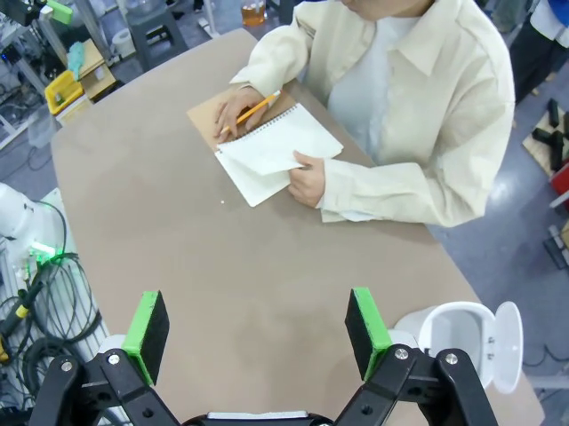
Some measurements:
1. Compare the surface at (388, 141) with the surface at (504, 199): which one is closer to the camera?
The surface at (388, 141) is nearer the lens.
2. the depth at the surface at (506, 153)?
Around 1632 millimeters.
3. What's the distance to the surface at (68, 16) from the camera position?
The surface at (68, 16) sits about 246 millimeters away.
